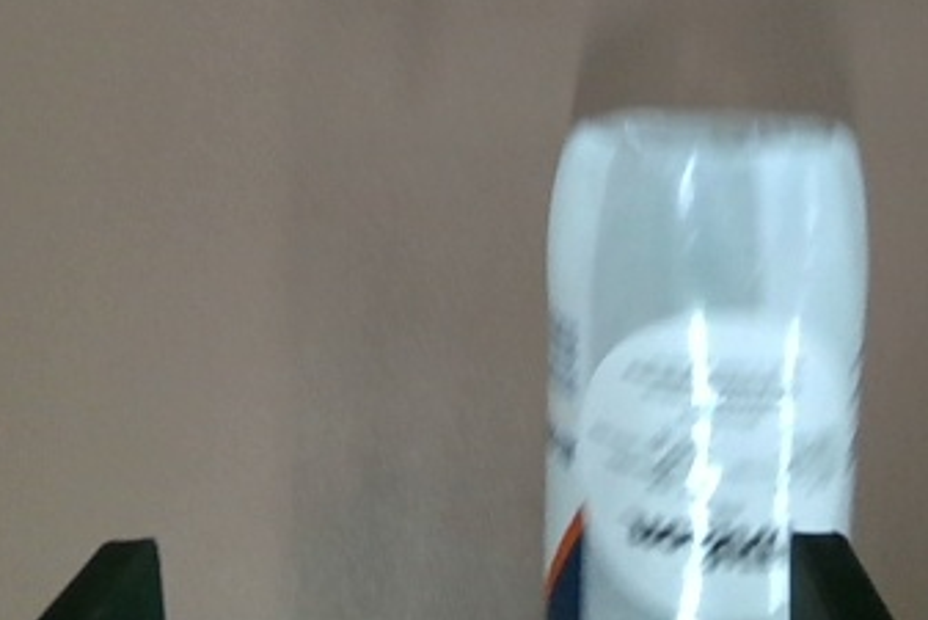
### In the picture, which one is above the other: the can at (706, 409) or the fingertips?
The can at (706, 409) appears above the fingertips in the picture.

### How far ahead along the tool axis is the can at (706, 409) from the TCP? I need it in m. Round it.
Counting only the direction the gripper points, the can at (706, 409) is ahead of the jaw tips by 0.06m.

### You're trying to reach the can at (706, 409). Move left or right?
Horizontally, the can at (706, 409) is offset from the gripper to the right.

